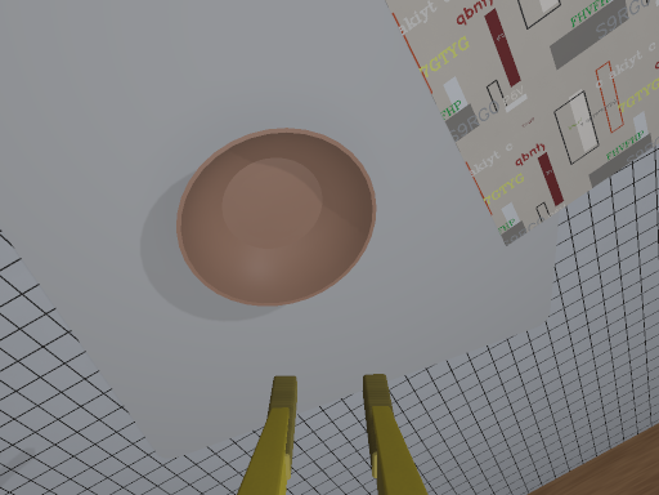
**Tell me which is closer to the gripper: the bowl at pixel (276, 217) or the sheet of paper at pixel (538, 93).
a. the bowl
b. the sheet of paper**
a

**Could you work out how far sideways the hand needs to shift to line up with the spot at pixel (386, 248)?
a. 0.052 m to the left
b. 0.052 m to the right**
b

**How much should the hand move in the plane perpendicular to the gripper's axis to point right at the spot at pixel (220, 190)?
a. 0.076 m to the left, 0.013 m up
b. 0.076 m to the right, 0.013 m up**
a

